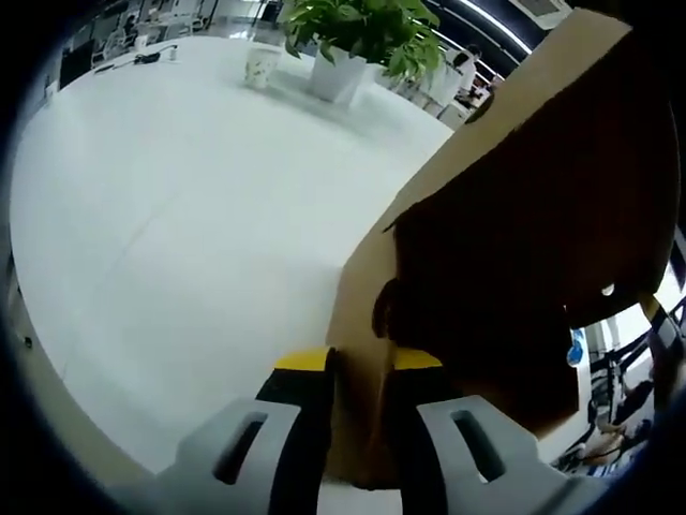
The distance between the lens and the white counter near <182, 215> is 157 millimetres.
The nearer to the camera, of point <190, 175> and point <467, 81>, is point <190, 175>.
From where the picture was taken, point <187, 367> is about 102 millimetres away.
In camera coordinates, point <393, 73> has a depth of 293 millimetres.
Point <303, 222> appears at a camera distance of 211 millimetres.
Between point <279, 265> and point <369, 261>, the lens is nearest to point <369, 261>.
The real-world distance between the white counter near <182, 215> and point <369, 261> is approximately 165 millimetres.
